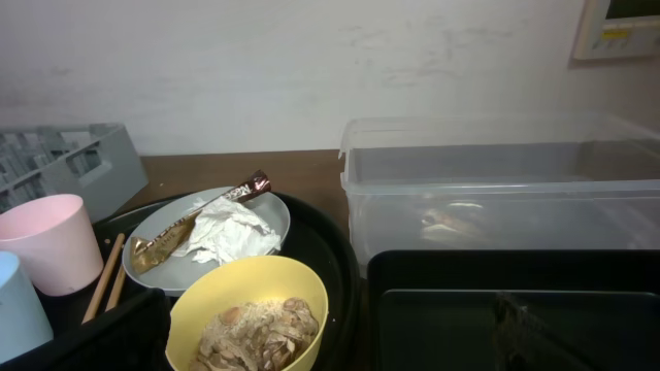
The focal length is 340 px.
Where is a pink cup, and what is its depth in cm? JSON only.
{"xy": [46, 233], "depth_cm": 29.8}
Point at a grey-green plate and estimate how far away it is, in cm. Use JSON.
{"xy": [175, 274], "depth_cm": 35.4}
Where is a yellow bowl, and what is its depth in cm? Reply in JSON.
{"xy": [260, 278], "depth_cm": 29.5}
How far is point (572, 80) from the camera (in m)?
0.533
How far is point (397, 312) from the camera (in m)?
0.294
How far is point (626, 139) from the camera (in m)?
0.373
